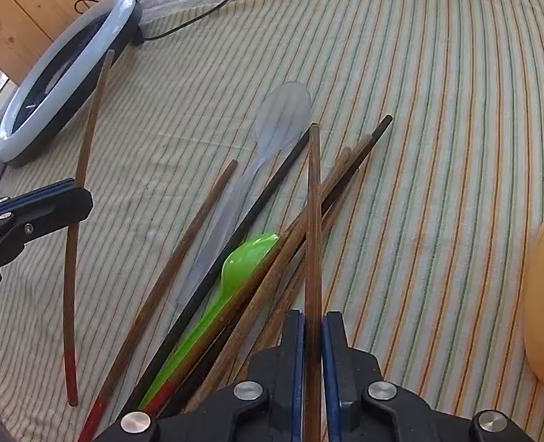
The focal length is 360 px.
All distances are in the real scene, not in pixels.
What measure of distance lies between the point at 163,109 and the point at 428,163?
0.21 meters

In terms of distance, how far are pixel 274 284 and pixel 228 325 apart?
32 mm

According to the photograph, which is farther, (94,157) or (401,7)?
(94,157)

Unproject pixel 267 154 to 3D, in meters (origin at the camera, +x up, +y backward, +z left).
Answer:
(0.041, -0.224, 0.003)

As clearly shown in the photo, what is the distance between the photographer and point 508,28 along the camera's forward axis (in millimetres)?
203

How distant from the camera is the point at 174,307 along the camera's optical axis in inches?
7.96

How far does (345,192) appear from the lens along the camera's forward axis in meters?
0.20

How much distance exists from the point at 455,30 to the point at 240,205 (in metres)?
0.20

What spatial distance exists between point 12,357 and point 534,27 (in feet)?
1.68

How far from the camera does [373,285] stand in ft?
0.56

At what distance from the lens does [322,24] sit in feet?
0.86

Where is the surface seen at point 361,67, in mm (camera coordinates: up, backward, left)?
(107, -229, -60)

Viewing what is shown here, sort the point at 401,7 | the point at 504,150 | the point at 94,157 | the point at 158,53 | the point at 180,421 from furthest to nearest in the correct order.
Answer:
the point at 158,53
the point at 94,157
the point at 401,7
the point at 504,150
the point at 180,421

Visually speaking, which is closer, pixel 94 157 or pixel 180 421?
pixel 180 421

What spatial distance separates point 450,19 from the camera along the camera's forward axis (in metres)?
0.22

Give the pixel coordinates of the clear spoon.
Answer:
(272, 130)

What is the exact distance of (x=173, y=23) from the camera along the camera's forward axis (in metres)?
0.34

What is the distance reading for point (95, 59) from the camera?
0.950 ft

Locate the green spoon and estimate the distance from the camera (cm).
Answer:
(239, 268), 19.0 cm
